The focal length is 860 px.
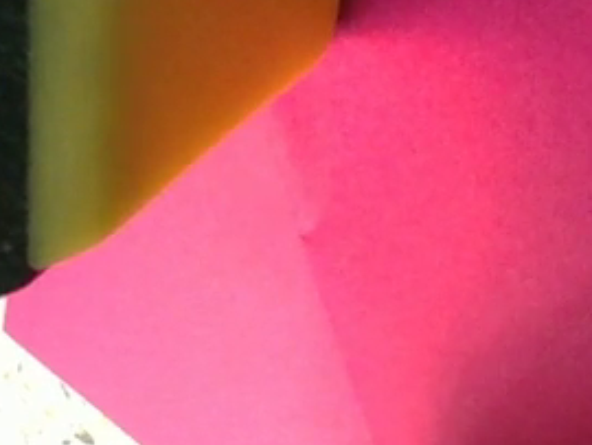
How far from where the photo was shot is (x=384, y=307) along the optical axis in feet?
0.286

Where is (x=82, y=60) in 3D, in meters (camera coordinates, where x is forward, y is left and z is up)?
(0.053, 0.012, 0.009)

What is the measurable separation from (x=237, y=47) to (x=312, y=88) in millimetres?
21

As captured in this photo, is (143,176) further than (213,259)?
No

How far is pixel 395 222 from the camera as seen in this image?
8.4 centimetres

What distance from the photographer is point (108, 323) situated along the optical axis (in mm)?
116

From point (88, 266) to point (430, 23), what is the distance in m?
0.061

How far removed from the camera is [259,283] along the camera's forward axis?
0.315 ft

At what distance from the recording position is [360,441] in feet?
0.308

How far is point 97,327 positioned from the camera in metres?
0.118

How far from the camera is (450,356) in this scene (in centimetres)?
8.4

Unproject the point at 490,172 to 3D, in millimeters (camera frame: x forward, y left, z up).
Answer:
(76, -18, 5)

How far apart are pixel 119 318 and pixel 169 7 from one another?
0.210 feet

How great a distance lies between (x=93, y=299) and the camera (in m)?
0.117

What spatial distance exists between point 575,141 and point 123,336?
67mm

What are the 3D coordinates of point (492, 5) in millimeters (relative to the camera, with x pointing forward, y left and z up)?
(73, -17, 18)

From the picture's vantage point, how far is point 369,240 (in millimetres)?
86

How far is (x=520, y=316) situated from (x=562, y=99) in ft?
0.067
